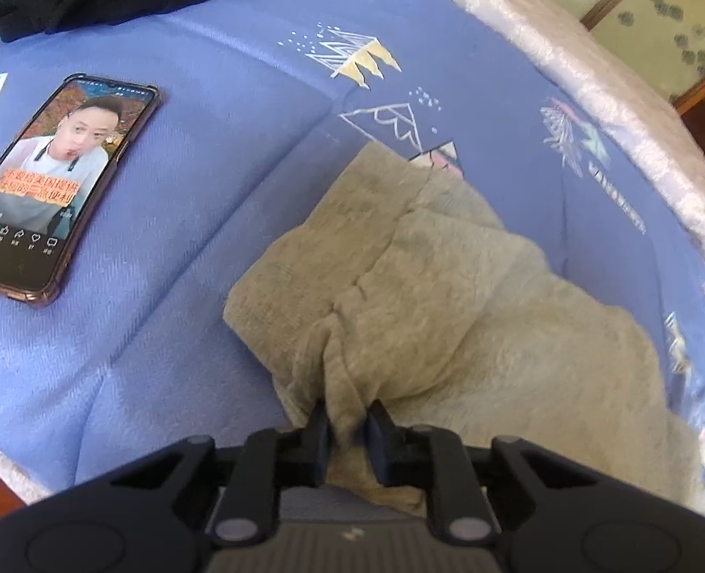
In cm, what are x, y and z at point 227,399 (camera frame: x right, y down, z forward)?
(-5.3, 4.7, 15.7)

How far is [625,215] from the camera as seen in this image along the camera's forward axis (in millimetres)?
525

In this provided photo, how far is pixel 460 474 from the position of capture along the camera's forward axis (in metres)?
0.073

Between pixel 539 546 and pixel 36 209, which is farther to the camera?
pixel 36 209

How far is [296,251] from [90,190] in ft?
0.368

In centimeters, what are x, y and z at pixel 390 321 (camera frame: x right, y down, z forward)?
(1.6, 1.4, 16.3)

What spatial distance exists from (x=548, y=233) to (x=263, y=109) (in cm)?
28.1

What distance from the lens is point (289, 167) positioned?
0.785 ft

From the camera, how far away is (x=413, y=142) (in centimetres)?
31.7

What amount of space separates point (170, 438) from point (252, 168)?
0.159 meters

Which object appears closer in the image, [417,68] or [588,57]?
[417,68]

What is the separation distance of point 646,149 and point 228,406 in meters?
0.982

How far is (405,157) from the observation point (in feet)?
0.990

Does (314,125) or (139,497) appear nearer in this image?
(139,497)

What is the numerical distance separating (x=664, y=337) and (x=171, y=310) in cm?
57.6

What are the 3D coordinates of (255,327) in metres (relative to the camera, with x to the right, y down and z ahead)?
(-0.040, 0.016, 0.158)

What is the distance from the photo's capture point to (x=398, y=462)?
9.0 centimetres

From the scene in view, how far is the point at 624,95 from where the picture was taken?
0.753 m

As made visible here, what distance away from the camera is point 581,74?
2.180 feet

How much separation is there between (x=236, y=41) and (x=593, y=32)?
7.238 ft

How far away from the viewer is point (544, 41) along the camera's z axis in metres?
0.657

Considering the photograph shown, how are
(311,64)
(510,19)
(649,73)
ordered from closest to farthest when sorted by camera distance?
(311,64), (510,19), (649,73)

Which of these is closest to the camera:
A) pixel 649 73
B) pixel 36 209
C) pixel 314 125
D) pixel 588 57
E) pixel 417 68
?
pixel 36 209
